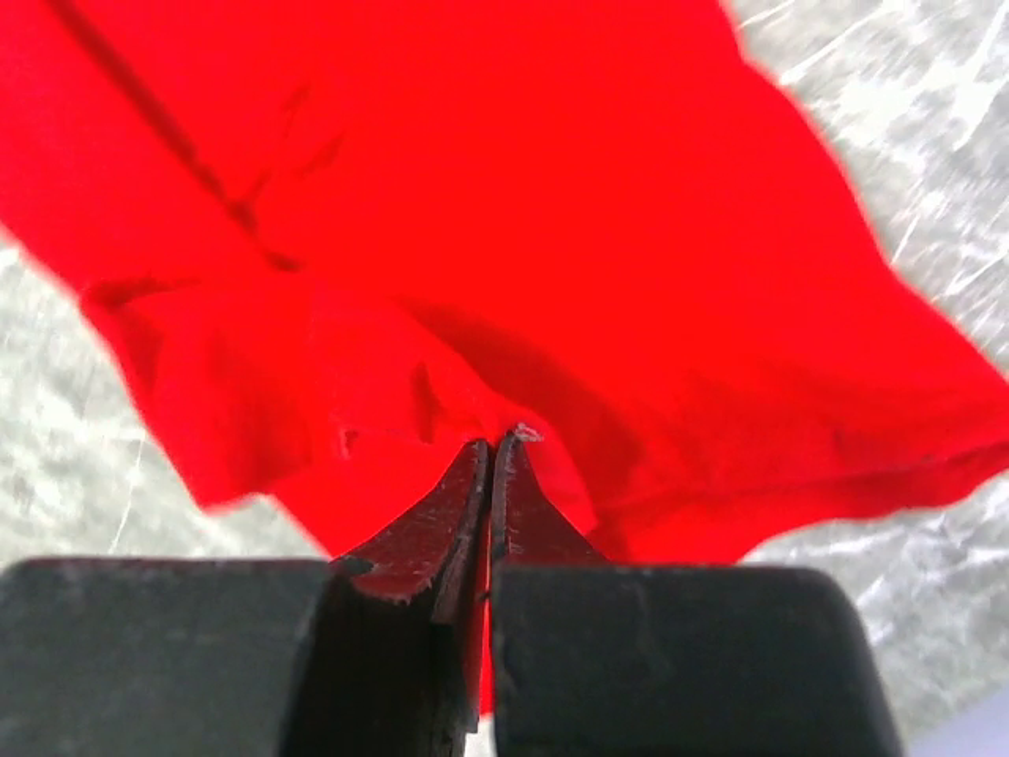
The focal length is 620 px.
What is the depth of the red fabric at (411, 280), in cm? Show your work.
Actual size ~ 29.4 cm
Endpoints: (62, 280), (897, 280)
Apparent size = 897 - 62 = 835 px
Distance from the camera = focal length * actual size / apparent size = 620 * 29.4 / 835 = 21.8 cm
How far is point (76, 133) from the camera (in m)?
0.208
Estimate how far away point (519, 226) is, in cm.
21.5
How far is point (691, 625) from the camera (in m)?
0.032
